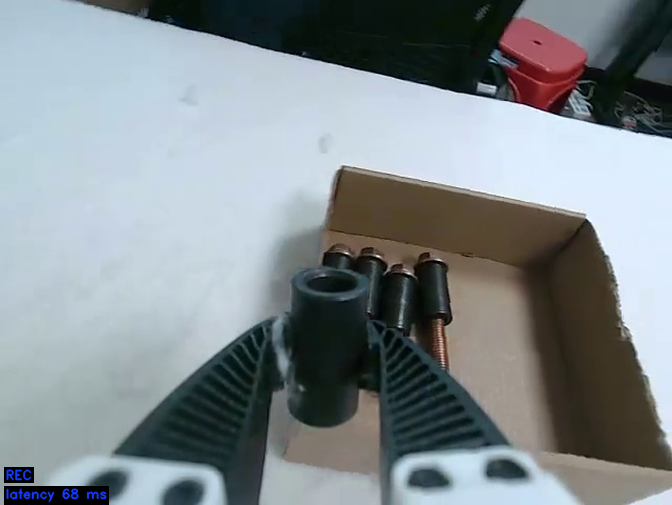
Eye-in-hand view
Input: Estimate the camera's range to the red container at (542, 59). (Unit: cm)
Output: ~132.0 centimeters.
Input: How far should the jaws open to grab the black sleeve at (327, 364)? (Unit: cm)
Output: ~2.2 centimeters.
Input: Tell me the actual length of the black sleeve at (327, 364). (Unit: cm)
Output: ~4.3 centimeters.
